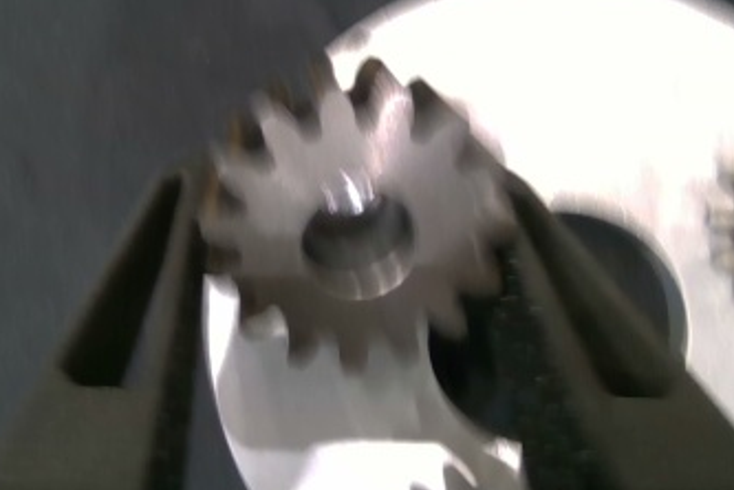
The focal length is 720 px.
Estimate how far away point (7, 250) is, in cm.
15.4
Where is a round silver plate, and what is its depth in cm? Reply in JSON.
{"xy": [611, 76], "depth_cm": 14.6}
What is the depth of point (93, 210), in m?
0.153
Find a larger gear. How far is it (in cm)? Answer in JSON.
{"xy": [375, 274], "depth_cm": 10.3}
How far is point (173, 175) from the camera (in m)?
0.109
